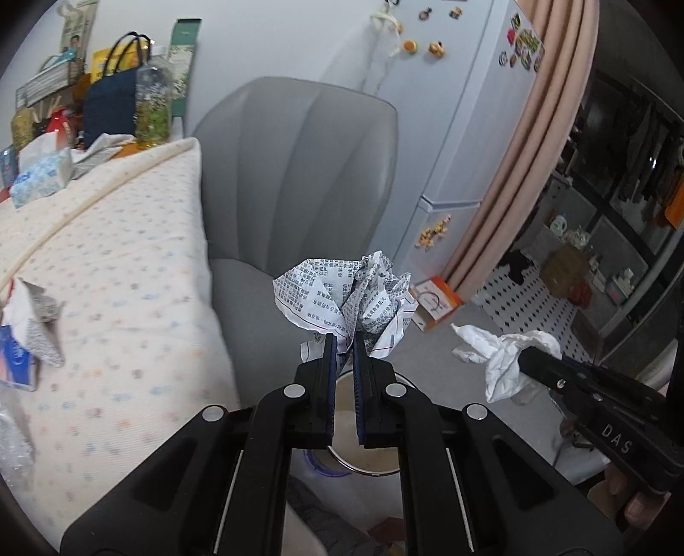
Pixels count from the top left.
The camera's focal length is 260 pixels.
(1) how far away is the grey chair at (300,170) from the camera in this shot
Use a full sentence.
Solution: The camera sees the grey chair at (300,170) at a depth of 20.1 inches.
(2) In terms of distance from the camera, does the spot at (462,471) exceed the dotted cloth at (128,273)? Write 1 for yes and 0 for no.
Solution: 0
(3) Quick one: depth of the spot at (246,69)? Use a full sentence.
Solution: From the look of it, the spot at (246,69) is 27.1 inches from the camera.
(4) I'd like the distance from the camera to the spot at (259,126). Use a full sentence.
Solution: In camera coordinates, the spot at (259,126) has a depth of 19.6 inches.
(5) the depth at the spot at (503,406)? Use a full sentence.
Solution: The z-distance from the camera to the spot at (503,406) is 38.3 inches.
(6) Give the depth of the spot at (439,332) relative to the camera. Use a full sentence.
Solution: The camera is separated from the spot at (439,332) by 48.5 inches.
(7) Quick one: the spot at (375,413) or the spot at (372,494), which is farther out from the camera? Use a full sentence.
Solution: For the spot at (372,494) versus the spot at (375,413), the deeper object is the spot at (372,494).
